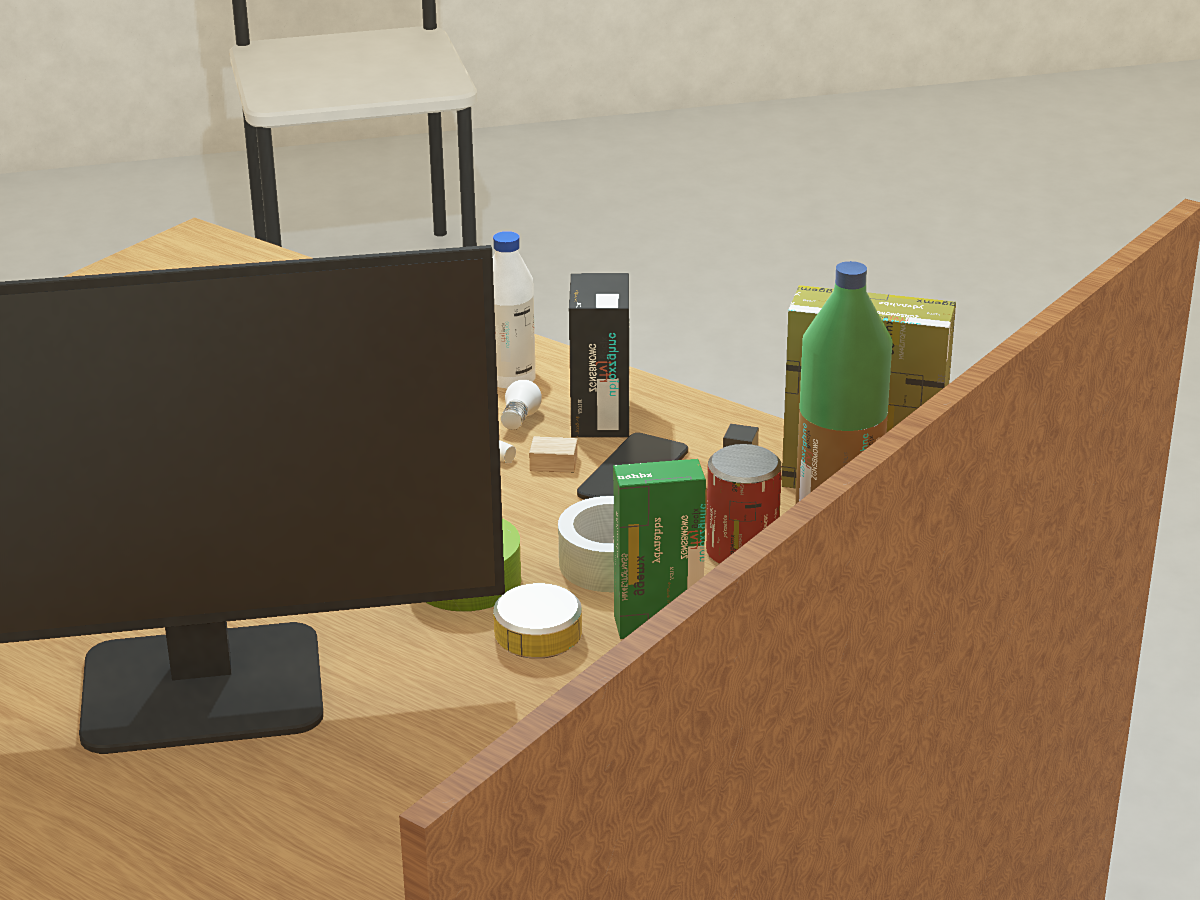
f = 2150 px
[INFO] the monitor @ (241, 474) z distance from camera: 190 centimeters
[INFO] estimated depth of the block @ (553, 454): 234 centimeters
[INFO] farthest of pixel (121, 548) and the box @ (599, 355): the box @ (599, 355)
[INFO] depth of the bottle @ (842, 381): 209 centimeters
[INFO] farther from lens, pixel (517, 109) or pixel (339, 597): pixel (517, 109)
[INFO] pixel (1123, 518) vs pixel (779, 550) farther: pixel (1123, 518)
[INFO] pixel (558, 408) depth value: 248 centimeters
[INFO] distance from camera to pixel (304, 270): 181 centimeters
